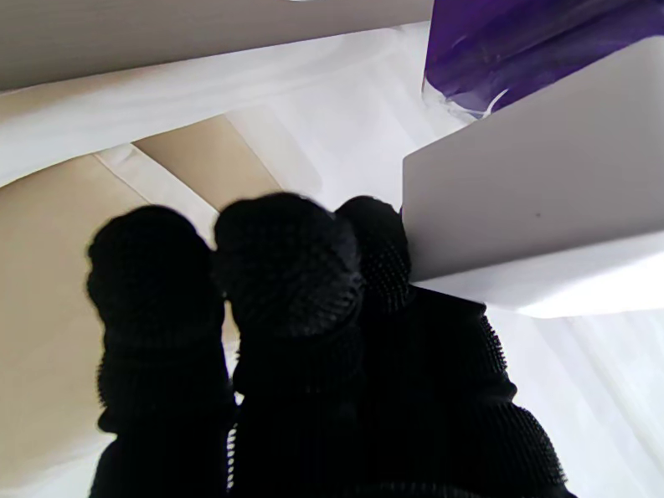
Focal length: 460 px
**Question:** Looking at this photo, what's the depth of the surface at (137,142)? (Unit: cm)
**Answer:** Roughly 41.5 cm from the viewpoint.

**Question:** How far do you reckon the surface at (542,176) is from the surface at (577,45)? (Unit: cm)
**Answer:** It comes to 3.1 cm.

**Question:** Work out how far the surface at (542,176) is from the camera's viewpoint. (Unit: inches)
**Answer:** 3.1 in.

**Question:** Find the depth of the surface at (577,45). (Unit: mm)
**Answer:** Close to 86 mm.

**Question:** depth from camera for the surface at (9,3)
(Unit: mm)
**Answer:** The surface at (9,3) sits about 297 mm away.

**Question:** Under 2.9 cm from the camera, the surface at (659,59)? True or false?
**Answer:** False

